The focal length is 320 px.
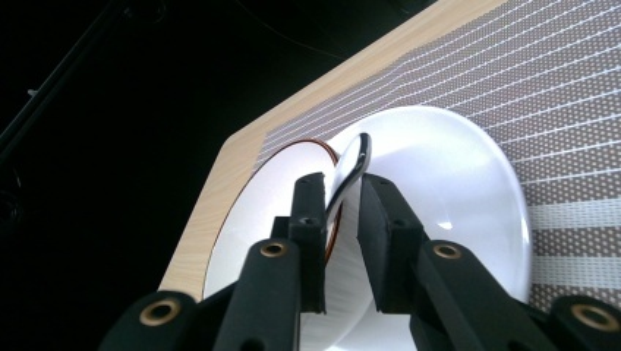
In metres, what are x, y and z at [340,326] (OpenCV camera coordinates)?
(0.014, 0.065, 0.137)

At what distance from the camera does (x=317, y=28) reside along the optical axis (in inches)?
57.48

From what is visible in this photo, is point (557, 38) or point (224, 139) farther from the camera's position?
point (224, 139)

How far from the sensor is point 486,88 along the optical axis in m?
0.19

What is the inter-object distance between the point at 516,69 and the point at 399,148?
0.08 m

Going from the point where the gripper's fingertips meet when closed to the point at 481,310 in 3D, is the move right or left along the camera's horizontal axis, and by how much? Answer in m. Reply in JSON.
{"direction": "right", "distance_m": 0.020}

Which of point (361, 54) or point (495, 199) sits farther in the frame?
point (361, 54)

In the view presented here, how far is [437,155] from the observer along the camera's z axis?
18.3 centimetres

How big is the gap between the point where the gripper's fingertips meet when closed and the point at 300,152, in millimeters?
76

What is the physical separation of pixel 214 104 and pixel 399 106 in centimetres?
109.2

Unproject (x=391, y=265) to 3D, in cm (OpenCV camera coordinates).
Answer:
(2.0, 2.2, 7.7)

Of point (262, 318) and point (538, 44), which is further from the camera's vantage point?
point (538, 44)

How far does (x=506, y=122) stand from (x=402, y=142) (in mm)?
59

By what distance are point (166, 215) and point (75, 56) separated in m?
0.55

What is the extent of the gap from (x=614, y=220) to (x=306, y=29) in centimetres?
151.4

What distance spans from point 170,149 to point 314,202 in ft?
3.68

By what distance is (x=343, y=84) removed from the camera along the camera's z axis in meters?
0.34

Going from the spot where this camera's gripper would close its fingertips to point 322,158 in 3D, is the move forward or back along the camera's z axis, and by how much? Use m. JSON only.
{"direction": "forward", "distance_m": 0.053}

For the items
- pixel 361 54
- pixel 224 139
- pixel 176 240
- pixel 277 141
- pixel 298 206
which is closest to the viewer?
pixel 298 206

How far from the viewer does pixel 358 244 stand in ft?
0.38

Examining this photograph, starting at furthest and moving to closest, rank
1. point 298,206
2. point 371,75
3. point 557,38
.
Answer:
point 371,75 > point 557,38 > point 298,206

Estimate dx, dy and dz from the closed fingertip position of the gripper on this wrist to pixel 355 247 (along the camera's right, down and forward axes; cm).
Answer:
(0.7, 1.7, 0.1)

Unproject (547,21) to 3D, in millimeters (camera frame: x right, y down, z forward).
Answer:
(134, -88, 178)

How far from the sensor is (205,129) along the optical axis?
1188 mm

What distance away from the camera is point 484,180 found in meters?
0.15

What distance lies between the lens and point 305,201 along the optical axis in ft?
0.29

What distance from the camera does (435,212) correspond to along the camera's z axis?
170 millimetres
